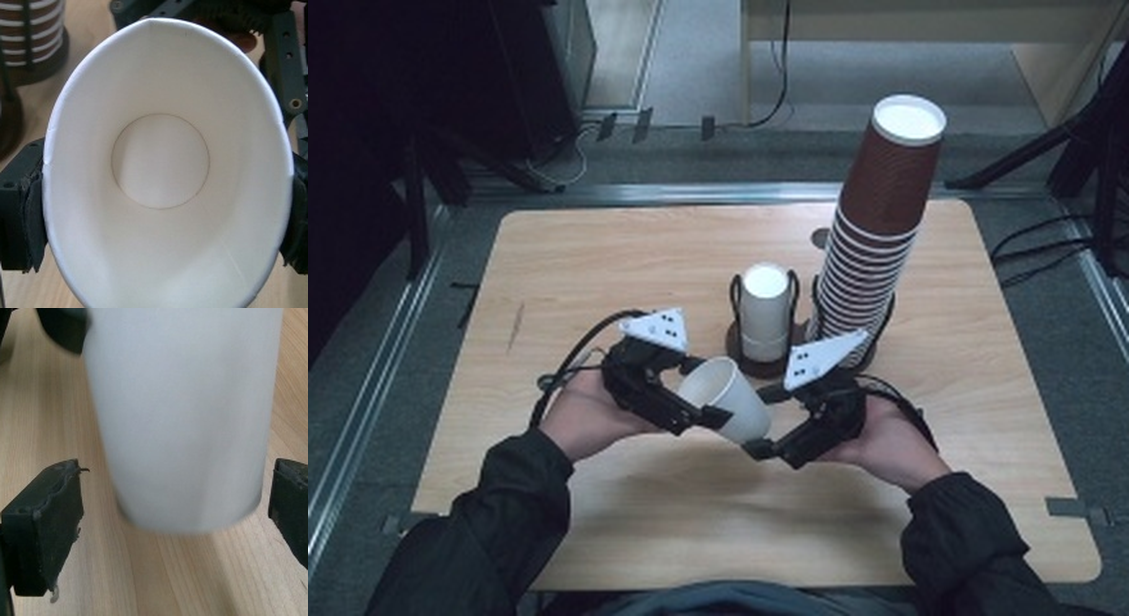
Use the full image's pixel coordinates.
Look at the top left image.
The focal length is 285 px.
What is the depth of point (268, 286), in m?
0.216
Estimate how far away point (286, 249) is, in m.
0.075
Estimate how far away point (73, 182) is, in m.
0.089
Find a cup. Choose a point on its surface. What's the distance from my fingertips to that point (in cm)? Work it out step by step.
Where the fingertips would meet: pixel (147, 156), depth ≈ 11.2 cm
Cup: pixel (168, 165), depth ≈ 13.3 cm
Ahead = object depth - fingertip depth = 13.3 - 11.2 = 2.1 cm
Right of the fingertips ≈ 1.2 cm
Down from the fingertips ≈ 0.4 cm
Straight-line distance = sqrt(ahead^2 + right^2 + down^2) = sqrt(2.1^2 + 1.2^2 + 0.4^2) = 2.5 cm
